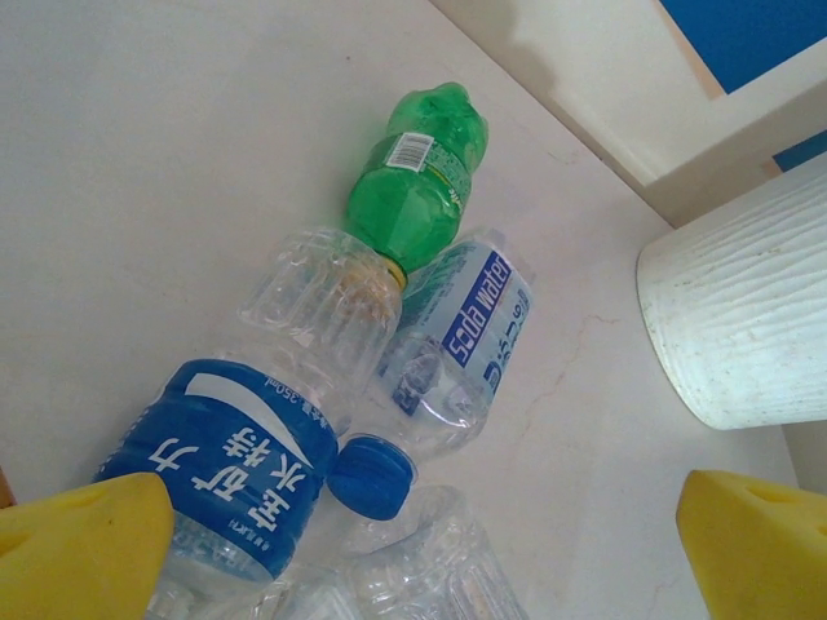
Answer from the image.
Input: Which side should I shove the blue-labelled bottle at (233, 465) from, left or right, so it slides out of the frame across the closer side edge?
Output: right
Input: A curtain is raised over the photo from its bottom edge. Which of the green bottle at (420, 181) or the blue-labelled bottle at (233, 465) gets covered first?
Output: the blue-labelled bottle
Input: Which way should the gripper drift, left or right, to bump into the blue-labelled bottle at (233, 465)?
Output: left
